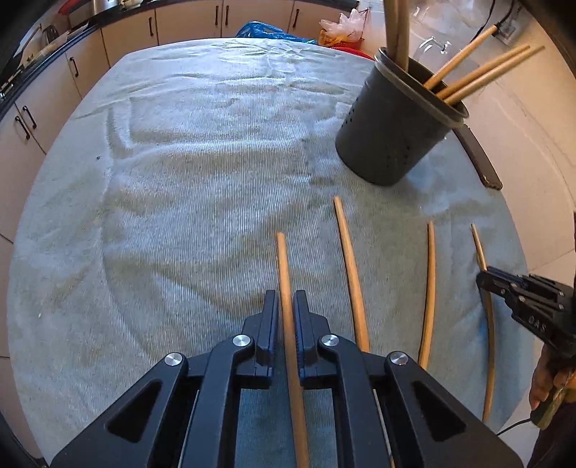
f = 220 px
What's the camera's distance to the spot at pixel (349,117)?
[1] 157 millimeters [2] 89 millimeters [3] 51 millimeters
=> [1] 157 millimeters
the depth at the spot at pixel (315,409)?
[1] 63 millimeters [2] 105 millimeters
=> [2] 105 millimeters
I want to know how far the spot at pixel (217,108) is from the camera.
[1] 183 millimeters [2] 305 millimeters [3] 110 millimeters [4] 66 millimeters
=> [1] 183 millimeters
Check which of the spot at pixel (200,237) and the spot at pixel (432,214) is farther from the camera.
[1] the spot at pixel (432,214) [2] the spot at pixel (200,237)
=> [1] the spot at pixel (432,214)
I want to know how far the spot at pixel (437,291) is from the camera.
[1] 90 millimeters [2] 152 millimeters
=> [2] 152 millimeters
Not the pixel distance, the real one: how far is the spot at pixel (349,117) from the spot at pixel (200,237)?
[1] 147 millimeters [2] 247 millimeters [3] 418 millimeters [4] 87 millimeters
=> [1] 147 millimeters
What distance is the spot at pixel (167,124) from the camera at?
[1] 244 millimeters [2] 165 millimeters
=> [2] 165 millimeters
